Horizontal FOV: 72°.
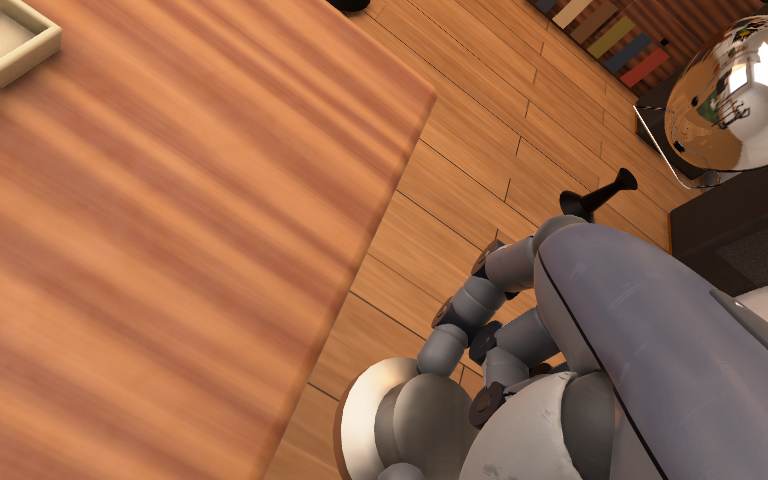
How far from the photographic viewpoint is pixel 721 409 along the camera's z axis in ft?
0.241

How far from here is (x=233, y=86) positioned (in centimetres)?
47.6

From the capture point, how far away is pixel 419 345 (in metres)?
1.450

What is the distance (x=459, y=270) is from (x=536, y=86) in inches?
49.55

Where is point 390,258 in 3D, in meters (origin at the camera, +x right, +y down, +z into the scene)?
(0.019, 0.054, 1.539)

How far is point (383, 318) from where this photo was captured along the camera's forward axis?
4.688ft

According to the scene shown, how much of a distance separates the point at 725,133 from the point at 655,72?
156.5 centimetres

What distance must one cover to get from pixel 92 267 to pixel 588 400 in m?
0.339

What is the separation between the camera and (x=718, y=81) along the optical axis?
154.7cm

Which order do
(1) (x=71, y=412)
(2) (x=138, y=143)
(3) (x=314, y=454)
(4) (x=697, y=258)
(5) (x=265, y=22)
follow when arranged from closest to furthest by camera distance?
(1) (x=71, y=412), (2) (x=138, y=143), (5) (x=265, y=22), (3) (x=314, y=454), (4) (x=697, y=258)

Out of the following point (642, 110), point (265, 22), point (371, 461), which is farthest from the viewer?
point (642, 110)

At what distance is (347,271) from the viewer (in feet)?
1.473

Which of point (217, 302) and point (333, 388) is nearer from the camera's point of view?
point (217, 302)

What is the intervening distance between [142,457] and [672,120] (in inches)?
71.21

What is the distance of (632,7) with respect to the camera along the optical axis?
2.708m

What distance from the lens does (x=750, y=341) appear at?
85 millimetres

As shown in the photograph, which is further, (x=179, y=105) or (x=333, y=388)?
(x=333, y=388)

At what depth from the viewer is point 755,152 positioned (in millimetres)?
1542

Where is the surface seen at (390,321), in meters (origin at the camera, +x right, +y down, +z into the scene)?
(0.018, 0.221, 1.436)

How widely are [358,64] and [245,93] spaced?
155 millimetres

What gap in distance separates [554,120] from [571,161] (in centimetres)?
22.6

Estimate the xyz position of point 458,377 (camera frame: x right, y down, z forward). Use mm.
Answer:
(207, 381, 1469)
